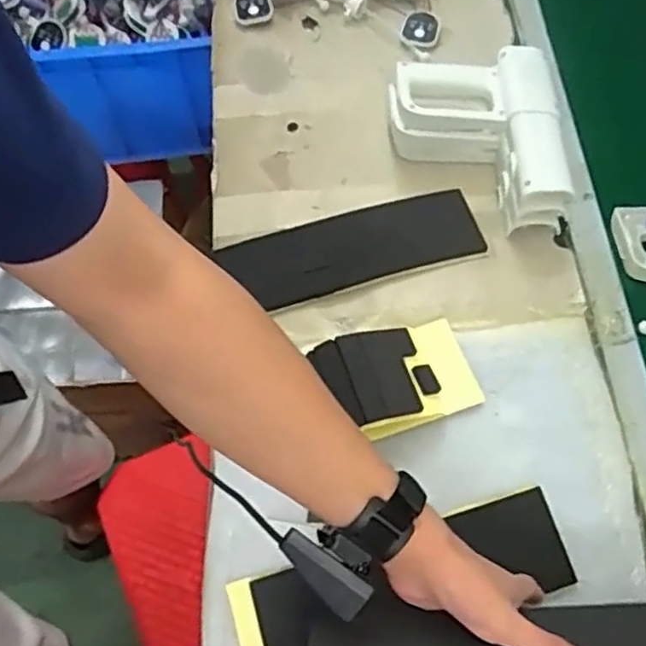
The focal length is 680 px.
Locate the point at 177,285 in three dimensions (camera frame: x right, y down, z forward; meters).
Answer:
(-0.078, -0.020, 0.378)

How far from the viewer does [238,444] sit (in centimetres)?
41.0

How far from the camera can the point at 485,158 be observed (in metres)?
0.79

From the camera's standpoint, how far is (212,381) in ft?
1.28

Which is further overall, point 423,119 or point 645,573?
point 423,119

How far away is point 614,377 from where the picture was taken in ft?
2.32

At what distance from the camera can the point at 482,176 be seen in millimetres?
791

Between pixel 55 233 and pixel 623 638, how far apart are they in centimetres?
47.6

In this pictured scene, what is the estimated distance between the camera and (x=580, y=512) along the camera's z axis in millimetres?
642

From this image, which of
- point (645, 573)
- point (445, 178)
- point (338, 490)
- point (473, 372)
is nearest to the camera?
point (338, 490)

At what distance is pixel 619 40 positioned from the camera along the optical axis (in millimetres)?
1210

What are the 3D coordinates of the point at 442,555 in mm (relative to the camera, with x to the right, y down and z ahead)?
(78, 152, 436)

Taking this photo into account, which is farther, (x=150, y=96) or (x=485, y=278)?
(x=150, y=96)

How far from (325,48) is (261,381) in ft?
2.18

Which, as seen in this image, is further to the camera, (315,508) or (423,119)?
(423,119)

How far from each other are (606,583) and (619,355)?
9.52 inches

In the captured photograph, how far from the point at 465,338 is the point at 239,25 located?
0.54m

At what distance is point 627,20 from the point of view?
116.6 cm

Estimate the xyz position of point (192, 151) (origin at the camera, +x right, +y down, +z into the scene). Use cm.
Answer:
(-18.5, -24.5, 101.6)

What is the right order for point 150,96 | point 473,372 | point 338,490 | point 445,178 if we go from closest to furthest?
1. point 338,490
2. point 473,372
3. point 445,178
4. point 150,96

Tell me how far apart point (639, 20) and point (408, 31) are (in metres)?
0.49

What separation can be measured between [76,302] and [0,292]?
4.433 ft

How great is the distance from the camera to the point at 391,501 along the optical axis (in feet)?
1.41
